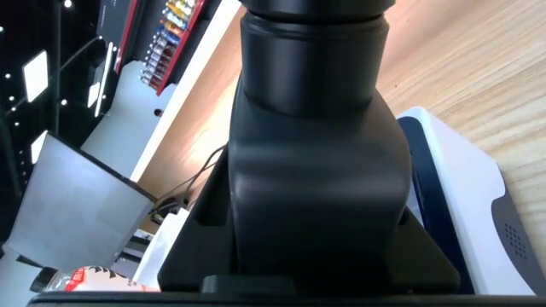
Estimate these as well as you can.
**Compare point column 458, row 63 with the scanner at column 478, row 196: which one is closer to the camera?**
Looks like the scanner at column 478, row 196.

**i need the depth for point column 474, row 197
(Unit: cm) Roughly is fine.**
11 cm or so.

**How much distance lies between the scanner at column 478, row 196 and point column 515, row 118, point to point (cm)? Roughly is fine.**
About 8 cm apart.

**How far does the camera sit from point column 173, row 63 (cm)? Roughly is fine.**
That's 209 cm.

